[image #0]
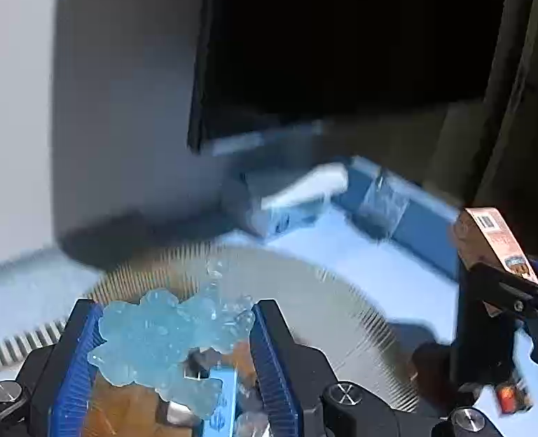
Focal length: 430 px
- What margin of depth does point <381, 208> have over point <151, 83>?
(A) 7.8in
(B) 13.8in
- A
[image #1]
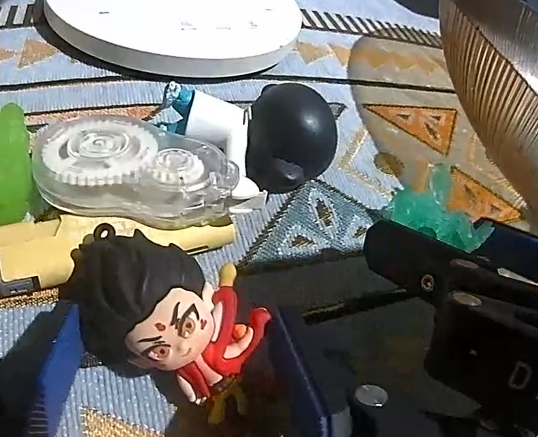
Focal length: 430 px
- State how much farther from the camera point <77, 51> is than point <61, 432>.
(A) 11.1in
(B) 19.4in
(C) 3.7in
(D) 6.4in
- C
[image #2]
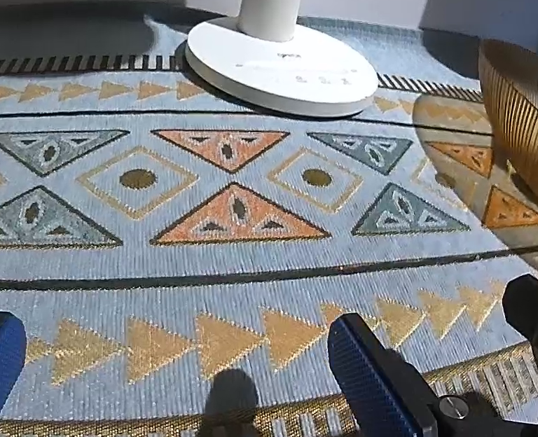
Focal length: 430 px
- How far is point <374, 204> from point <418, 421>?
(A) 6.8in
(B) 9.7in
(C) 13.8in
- A
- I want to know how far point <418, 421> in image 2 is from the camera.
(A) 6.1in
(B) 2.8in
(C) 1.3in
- B
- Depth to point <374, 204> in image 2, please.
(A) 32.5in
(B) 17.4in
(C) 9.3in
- C
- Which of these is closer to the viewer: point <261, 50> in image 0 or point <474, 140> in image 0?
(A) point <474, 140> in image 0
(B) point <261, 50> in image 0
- B
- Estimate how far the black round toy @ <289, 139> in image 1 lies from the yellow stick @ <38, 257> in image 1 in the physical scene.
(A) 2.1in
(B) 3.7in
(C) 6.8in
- B
